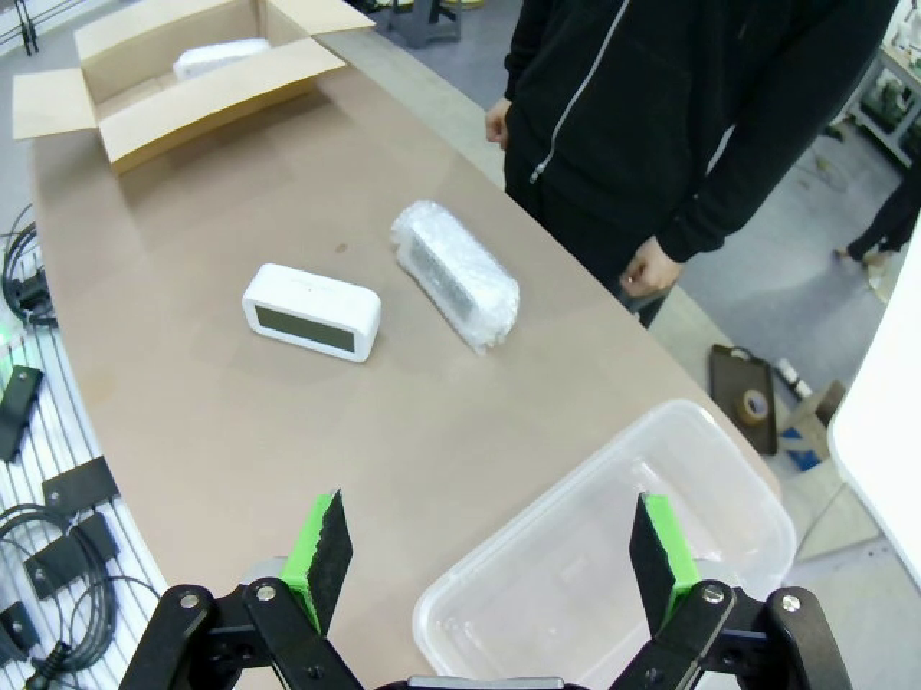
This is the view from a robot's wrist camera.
The wrapped clock at pixel <454, 273> has a depth from the camera of 52.9 centimeters.
At its longest, the bare clock at pixel <312, 312> measures roughly 14.1 centimeters.
The real-world distance between the tub at pixel <605, 577> and the bare clock at pixel <312, 312> is approximately 38.5 centimeters.
Along the camera's viewing axis, the tub is 47.2 centimeters out.
